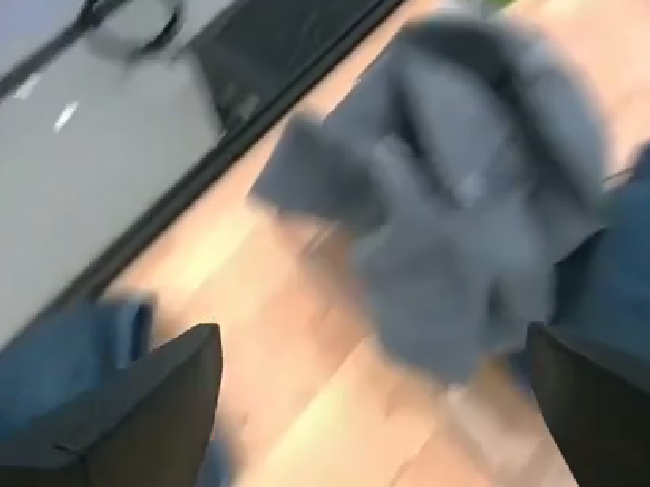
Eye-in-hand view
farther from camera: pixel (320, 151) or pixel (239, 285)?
Looks like pixel (239, 285).

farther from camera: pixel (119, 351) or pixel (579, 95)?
Looks like pixel (119, 351).

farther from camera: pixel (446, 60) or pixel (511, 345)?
Looks like pixel (446, 60).

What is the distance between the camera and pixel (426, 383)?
Approximately 44 cm.

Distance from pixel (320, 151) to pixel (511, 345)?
approx 16 cm

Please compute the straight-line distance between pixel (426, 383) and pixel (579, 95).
That's roughly 25 cm.

